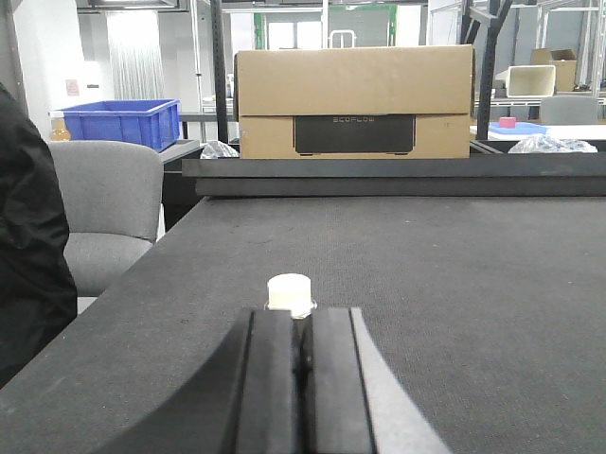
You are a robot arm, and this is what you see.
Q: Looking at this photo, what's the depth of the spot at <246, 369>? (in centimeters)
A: Around 8.5 centimeters
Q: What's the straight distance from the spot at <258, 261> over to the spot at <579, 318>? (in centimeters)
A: Around 36.8 centimeters
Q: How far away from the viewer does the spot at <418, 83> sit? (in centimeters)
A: Around 86.3 centimeters
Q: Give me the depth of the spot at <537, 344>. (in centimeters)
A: Around 42.4 centimeters
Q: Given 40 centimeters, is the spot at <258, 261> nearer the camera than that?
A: No
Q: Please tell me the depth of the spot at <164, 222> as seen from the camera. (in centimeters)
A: Around 117.1 centimeters
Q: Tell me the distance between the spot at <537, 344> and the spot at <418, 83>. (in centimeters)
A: Around 56.3 centimeters
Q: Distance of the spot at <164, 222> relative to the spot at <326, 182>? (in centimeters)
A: Around 48.5 centimeters
